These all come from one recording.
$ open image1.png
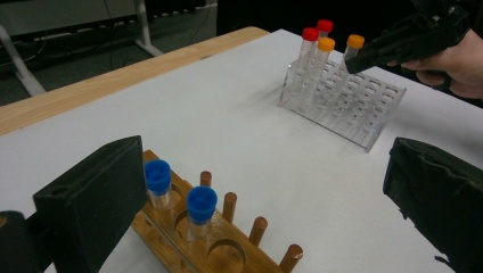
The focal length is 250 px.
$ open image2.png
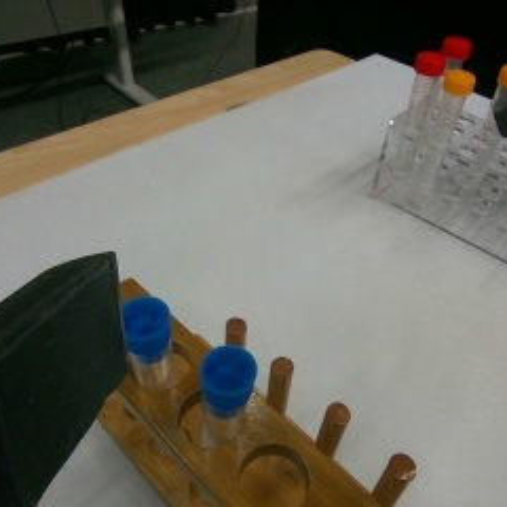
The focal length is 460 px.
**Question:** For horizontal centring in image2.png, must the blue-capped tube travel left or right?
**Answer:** Right

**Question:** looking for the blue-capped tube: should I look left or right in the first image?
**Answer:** Left

